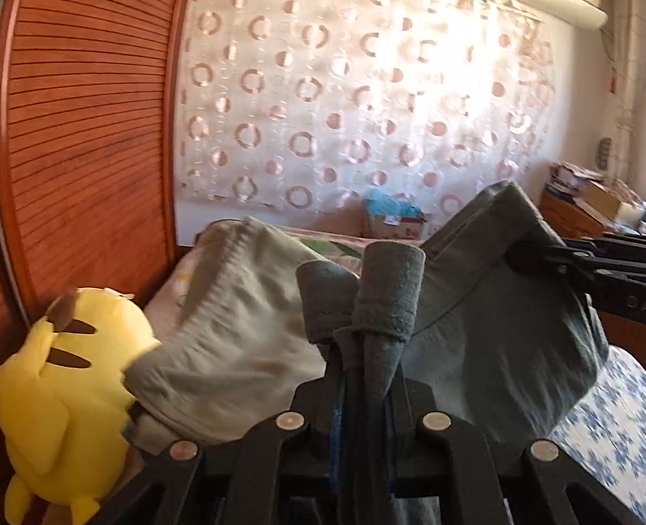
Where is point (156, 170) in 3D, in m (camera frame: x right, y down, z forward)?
(-0.533, -0.284, 0.994)

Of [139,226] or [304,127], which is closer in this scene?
[139,226]

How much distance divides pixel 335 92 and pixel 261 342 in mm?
1838

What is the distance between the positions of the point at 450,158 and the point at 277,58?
116.8cm

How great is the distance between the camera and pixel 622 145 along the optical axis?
1.435 metres

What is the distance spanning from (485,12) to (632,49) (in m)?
0.972

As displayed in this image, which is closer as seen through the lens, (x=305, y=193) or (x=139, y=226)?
(x=139, y=226)

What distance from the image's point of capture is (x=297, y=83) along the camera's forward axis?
1.758 meters

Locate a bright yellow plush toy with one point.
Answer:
(69, 397)

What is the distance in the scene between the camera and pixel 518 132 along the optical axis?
1788 millimetres

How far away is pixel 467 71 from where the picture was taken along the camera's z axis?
1.671 m

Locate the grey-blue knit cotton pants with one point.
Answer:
(495, 340)

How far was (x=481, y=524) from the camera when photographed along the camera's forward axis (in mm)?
43

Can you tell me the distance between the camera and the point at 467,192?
1.994m

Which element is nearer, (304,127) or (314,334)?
(314,334)

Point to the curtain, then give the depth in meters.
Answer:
[364, 101], 1.801 meters

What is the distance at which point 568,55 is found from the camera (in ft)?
5.060

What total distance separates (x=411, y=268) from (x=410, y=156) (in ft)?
6.544

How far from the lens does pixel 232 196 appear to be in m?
2.051

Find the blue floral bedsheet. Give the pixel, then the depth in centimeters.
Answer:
[626, 448], 26.5 centimeters

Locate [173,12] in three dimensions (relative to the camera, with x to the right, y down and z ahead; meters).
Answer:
(-0.489, -0.754, 0.797)
